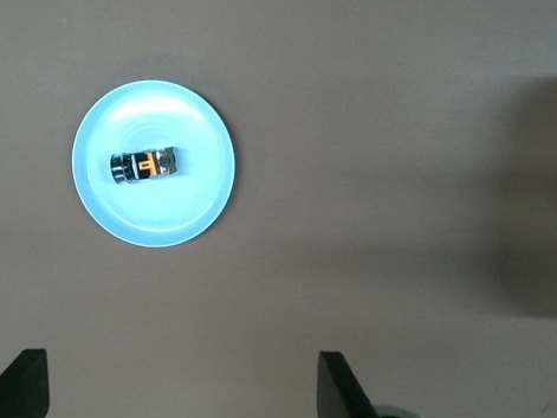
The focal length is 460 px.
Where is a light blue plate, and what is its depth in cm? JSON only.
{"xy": [149, 222], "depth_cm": 53.1}
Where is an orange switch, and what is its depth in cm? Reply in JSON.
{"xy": [144, 166], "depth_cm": 49.2}
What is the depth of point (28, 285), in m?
0.57
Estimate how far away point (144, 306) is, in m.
0.56
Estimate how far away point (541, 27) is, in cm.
45.2
